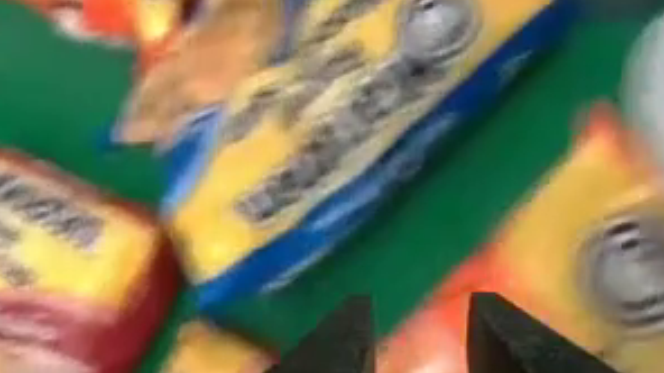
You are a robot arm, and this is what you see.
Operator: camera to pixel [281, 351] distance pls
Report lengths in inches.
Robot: Roughly 9.2 inches
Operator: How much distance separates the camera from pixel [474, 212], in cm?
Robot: Roughly 21.2 centimetres
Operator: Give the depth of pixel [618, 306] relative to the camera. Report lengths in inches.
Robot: Roughly 5.5 inches
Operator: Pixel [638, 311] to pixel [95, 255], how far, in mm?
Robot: Roughly 181 millimetres
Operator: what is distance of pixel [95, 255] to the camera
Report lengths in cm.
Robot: Roughly 25.4 centimetres
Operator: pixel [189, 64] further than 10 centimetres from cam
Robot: Yes
